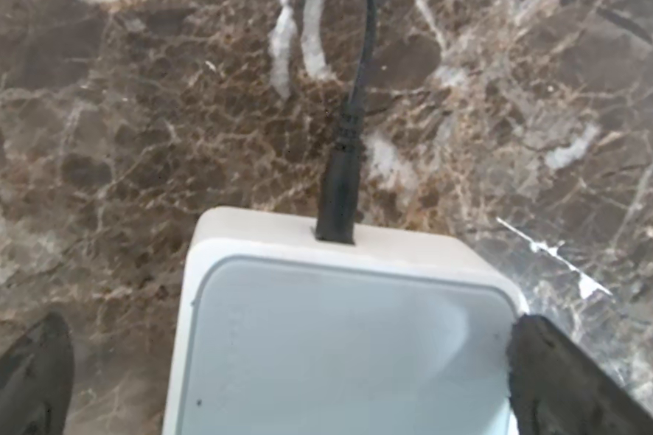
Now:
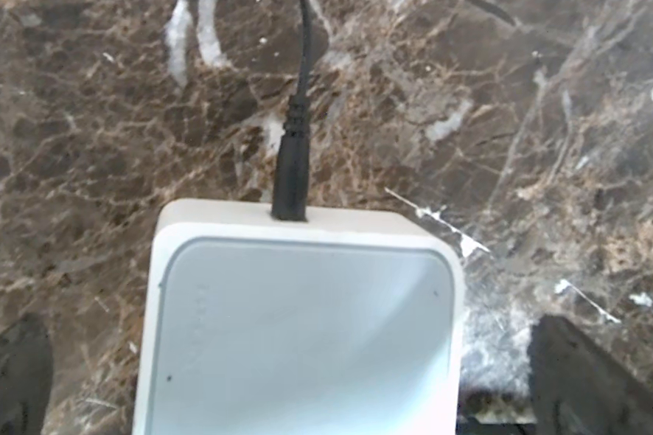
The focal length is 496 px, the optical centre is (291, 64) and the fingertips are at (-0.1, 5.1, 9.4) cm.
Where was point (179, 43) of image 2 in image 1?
[282, 53]
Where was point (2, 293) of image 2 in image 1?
[101, 300]
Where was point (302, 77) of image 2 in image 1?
[411, 93]
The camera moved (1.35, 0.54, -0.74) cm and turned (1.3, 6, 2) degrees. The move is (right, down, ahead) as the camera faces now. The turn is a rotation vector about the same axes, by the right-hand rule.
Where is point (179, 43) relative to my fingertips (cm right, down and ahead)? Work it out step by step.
In image 1: (282, 53)
Lens distortion: small
Without the rotation = (282, 53) rotated by (-1.3, -6, -2) degrees = (230, 65)
Parallax in x = 230 − 179 = 51 px
Pixels from centre = 230 − 291 = -61 px
Depth = (focal length × move right − pixels from centre × move ahead) / parallax = (496 × 1.35 − (-61) × (-0.74)) / 51 = (669.6 − 45.14) / 51 = 624.46 / 51 = 12.2 cm
Right of the camera = (x − centre x) × depth / focal length = (179 − 291) × 12.2 / 496 = -2.8 cm
Down from the camera = (y − centre y) × depth / focal length = (43 − 64) × 12.2 / 496 = -0.5 cm
Offset = (right, down, depth) − fingertips = (-2.8, -0.5, 12.2) − (-0.1, 5.1, 9.4) = (-2.7, -5.6, 2.8) cm
Between the fingers? no
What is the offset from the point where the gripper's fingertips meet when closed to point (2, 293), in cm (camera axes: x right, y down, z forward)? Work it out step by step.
In image 1: (101, 300)
Lens distortion: small
Without the rotation = (101, 300) rotated by (-1.3, -6, -2) degrees = (45, 333)
Parallax in x = 45 − 2 = 43 px
Pixels from centre = 45 − 291 = -246 px
Depth = (focal length × move right − pixels from centre × move ahead) / parallax = (496 × 1.35 − (-246) × (-0.74)) / 43 = (669.6 − 182.04) / 43 = 487.56 / 43 = 11.3 cm
Right of the camera ≈ -6.6 cm
Down from the camera ≈ 4.9 cm
Offset = (right, down, depth) − fingertips = (-6.6, 4.9, 11.3) − (-0.1, 5.1, 9.4) = (-6.5, -0.2, 1.9) cm
Between the fingers? no
